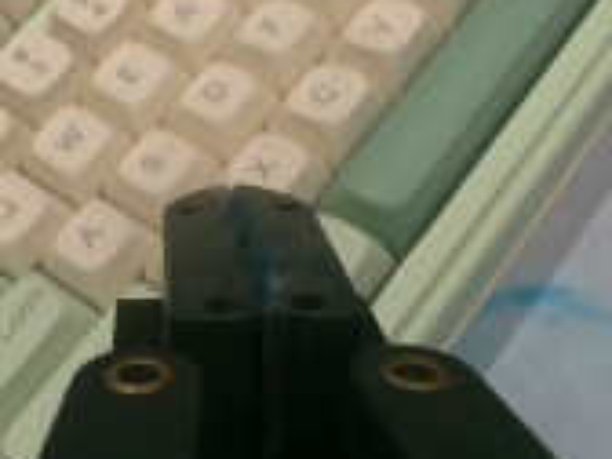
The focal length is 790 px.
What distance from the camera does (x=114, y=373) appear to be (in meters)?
0.076

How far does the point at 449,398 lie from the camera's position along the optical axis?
7.7 centimetres

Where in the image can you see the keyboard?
(147, 71)

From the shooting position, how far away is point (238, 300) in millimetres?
90

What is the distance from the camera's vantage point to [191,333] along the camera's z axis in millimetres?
85

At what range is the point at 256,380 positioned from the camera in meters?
0.087

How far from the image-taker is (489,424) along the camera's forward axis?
7.3cm

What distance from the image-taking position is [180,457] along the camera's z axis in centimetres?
6.4

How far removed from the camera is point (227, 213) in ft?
0.383
